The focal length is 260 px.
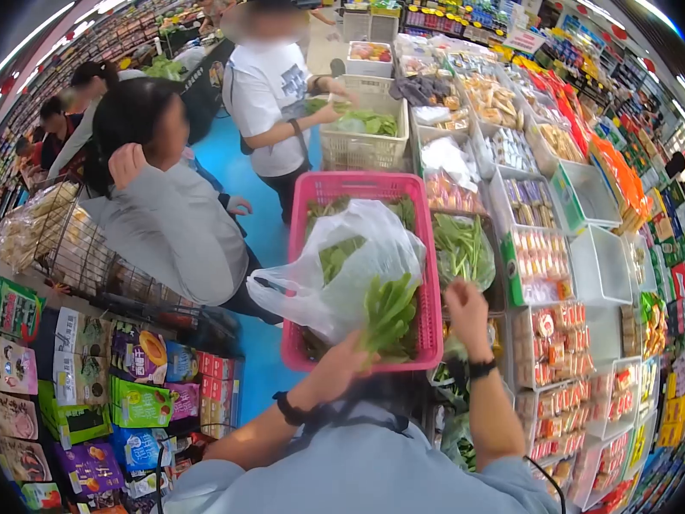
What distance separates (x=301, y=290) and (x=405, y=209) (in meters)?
0.462

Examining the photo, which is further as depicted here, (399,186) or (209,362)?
(209,362)

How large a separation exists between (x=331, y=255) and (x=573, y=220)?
95.2 cm

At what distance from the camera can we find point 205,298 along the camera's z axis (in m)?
0.468

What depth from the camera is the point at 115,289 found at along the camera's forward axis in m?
1.227

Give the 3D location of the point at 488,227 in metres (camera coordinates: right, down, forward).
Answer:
(0.569, -0.118, 0.910)

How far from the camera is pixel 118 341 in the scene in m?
0.680

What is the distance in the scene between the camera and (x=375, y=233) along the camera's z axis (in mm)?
678

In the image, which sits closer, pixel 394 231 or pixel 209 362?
pixel 394 231

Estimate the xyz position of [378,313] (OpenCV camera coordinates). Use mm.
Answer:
(52, 81, 372)

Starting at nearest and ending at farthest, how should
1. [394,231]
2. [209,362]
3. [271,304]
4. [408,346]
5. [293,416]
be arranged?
1. [293,416]
2. [271,304]
3. [394,231]
4. [408,346]
5. [209,362]

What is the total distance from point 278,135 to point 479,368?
89.4 cm

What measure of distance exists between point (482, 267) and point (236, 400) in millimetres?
1458

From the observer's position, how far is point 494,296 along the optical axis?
33.31 inches

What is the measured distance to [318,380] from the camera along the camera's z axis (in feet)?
1.223

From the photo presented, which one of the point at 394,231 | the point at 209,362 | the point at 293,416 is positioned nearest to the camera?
the point at 293,416

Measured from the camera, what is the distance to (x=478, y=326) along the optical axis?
1.423 ft

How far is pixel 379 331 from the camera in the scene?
15.14 inches

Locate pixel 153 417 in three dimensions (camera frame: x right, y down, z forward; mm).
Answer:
(-731, 611, 674)

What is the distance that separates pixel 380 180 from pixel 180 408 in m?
1.334

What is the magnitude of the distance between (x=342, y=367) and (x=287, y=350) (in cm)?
29.8

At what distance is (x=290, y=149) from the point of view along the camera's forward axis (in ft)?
3.421

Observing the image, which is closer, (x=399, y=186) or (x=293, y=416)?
(x=293, y=416)
